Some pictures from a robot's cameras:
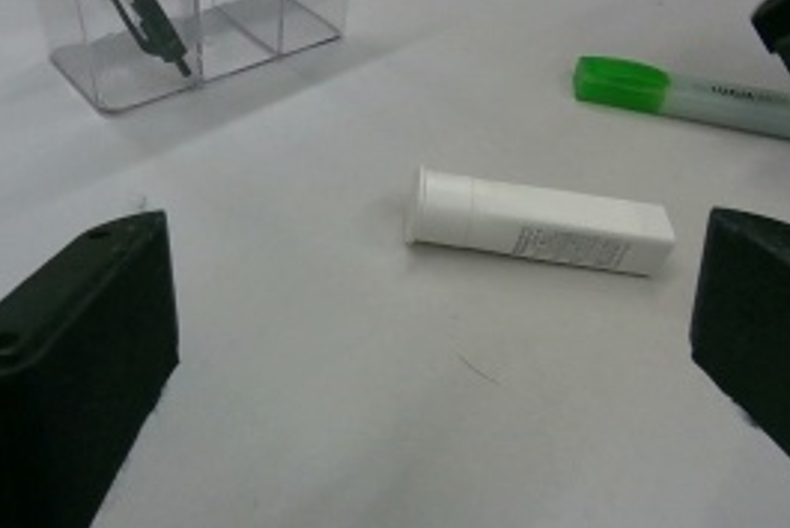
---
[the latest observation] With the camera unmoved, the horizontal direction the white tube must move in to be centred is left.
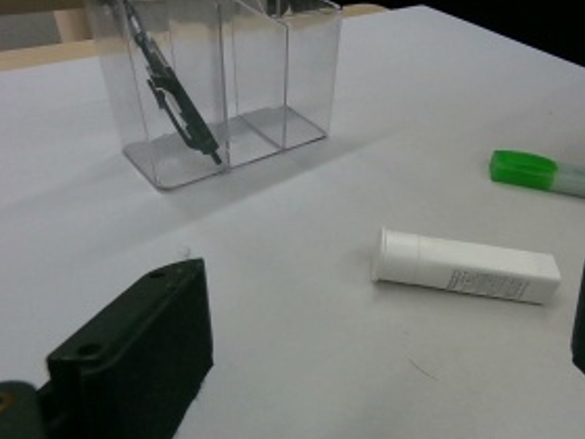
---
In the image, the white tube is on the right.
